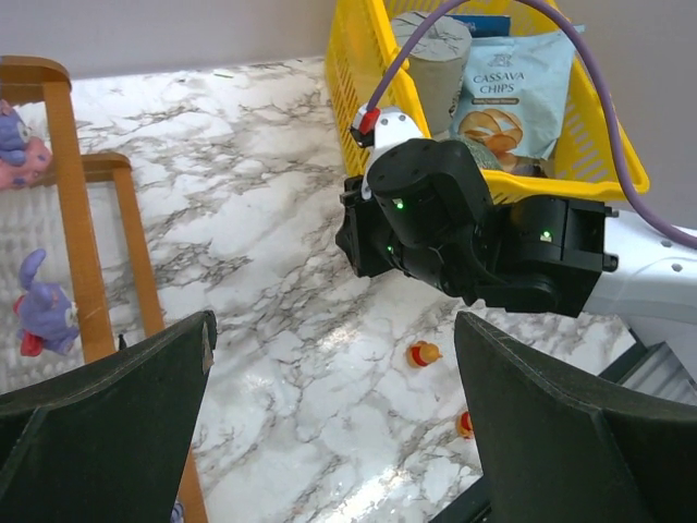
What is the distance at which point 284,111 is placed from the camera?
68.2cm

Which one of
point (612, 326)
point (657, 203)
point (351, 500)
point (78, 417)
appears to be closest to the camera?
point (78, 417)

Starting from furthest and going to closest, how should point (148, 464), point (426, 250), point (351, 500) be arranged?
point (351, 500), point (426, 250), point (148, 464)

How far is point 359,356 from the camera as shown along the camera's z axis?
0.548 metres

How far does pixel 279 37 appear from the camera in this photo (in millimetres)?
688

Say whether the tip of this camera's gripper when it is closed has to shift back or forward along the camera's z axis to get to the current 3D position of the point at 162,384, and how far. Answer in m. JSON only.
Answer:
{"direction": "back", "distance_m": 0.040}

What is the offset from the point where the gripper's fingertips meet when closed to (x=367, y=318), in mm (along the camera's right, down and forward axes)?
(28, 51, 426)

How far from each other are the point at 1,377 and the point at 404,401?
17.02 inches

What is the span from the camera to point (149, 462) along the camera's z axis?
10.2cm

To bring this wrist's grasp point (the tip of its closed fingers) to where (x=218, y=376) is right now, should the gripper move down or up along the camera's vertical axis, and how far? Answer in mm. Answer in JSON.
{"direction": "down", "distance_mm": 105}

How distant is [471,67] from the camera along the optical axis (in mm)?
569

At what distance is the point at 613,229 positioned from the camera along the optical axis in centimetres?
28.5

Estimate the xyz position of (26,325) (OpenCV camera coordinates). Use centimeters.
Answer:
(-20.4, 3.7, 26.5)

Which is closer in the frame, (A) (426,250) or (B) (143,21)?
(A) (426,250)

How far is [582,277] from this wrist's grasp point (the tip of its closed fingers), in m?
0.202

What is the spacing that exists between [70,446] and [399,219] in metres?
0.252

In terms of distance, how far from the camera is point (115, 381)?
0.088 meters

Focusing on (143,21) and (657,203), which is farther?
(657,203)

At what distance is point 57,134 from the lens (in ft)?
1.198

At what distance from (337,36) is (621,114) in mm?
471

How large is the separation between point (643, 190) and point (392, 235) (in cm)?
31.1

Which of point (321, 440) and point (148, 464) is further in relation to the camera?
point (321, 440)

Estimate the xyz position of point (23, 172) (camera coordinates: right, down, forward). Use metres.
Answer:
(-0.252, -0.072, 0.324)

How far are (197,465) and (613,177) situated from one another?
1.863ft

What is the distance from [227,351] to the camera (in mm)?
493

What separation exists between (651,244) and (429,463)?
0.369 m

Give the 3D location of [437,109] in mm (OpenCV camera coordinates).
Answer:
(108, -197, 534)
